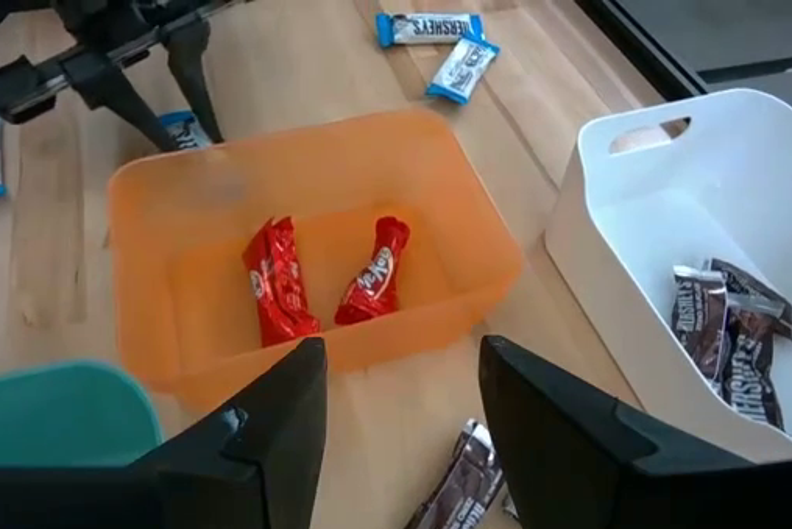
**Question:** Estimate how much forward motion is left before the fingertips draw level with the orange tray seen at (345, 172).
(A) 10.2 centimeters
(B) 21.7 centimeters
**Answer:** B

**Question:** How far do I need to slide sideways to line up with the white tray seen at (742, 194)?
(A) 22.6 centimeters to the right
(B) 22.6 centimeters to the left
**Answer:** A

**Question:** How much does the wrist need to advance for the fingertips to be even with the white tray seen at (742, 194)?
(A) 12.3 centimeters
(B) 6.9 centimeters
(C) 22.1 centimeters
**Answer:** C

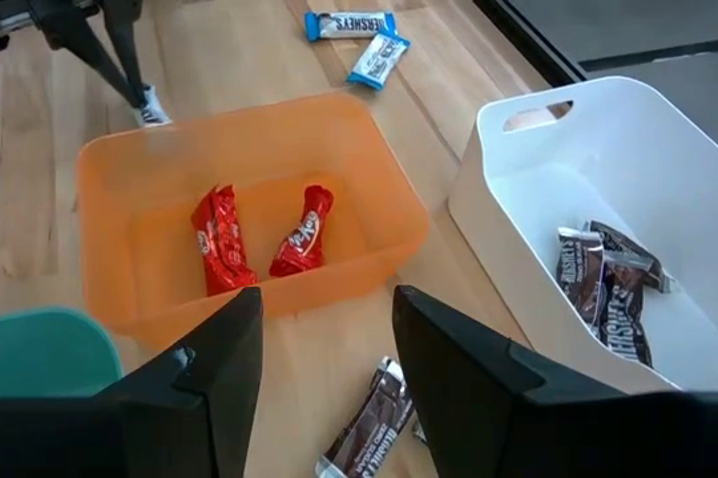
**Question:** Estimate how much forward motion is left before the fingertips draw level with the white tray seen at (621, 165).
(A) 44.7 centimeters
(B) 21.7 centimeters
(C) 31.2 centimeters
**Answer:** B

**Question:** How far do I need to slide sideways to line up with the dark brown candy bar seen at (351, 460), in cm?
**Answer:** 1.7 centimeters to the right

**Question:** How much does the wrist need to advance for the fingertips to be even with the orange tray seen at (283, 146)?
(A) 21.8 centimeters
(B) 32.4 centimeters
(C) 48.2 centimeters
**Answer:** A

